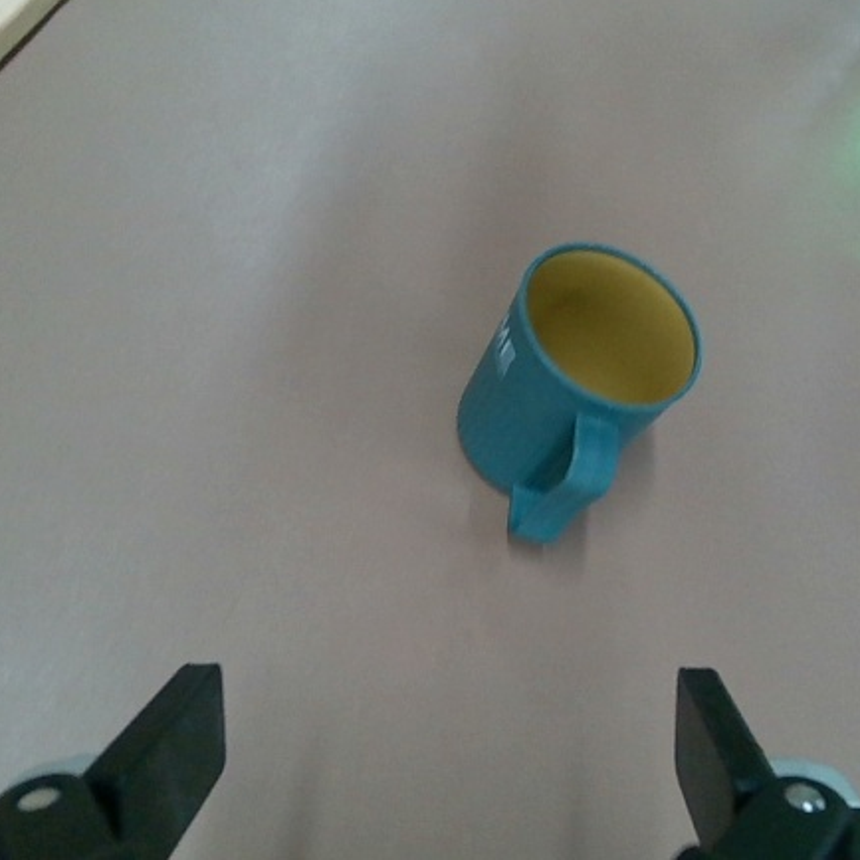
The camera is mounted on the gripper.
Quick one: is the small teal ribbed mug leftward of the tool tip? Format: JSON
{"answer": false}
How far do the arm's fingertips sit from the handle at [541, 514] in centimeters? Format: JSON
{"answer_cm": 15.6}
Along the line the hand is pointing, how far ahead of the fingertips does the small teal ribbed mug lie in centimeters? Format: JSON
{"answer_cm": 18.7}
